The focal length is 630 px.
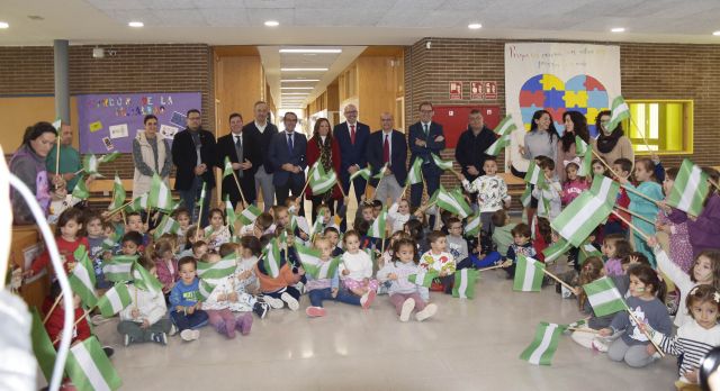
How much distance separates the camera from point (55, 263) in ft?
3.25

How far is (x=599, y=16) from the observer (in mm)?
8492

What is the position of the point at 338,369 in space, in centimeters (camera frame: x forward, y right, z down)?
(379, -13, 105)

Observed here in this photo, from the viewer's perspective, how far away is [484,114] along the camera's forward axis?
1109 centimetres

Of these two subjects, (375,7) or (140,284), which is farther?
(375,7)

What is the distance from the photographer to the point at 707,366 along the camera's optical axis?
1075 millimetres

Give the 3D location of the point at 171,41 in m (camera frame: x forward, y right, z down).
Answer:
(10.59, -3.18, -2.61)

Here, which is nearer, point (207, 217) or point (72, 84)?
point (207, 217)

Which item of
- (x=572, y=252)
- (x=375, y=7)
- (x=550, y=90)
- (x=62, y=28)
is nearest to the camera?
(x=572, y=252)

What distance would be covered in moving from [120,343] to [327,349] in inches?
57.8

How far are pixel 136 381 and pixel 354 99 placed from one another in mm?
11058

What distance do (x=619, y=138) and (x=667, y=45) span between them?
6.27m

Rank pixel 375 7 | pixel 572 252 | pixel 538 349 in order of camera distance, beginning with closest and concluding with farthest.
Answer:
pixel 538 349, pixel 572 252, pixel 375 7

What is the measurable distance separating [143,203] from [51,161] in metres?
1.22

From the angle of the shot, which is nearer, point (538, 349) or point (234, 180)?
point (538, 349)

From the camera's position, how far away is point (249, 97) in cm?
1312

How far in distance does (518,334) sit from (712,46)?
1032 centimetres

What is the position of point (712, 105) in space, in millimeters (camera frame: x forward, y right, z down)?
(12305, 6912, -1775)

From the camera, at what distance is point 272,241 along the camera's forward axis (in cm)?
517

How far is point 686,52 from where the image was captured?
12.0 meters

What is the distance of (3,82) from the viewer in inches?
436

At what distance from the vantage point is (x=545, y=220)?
647cm

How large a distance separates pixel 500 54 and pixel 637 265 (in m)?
7.73
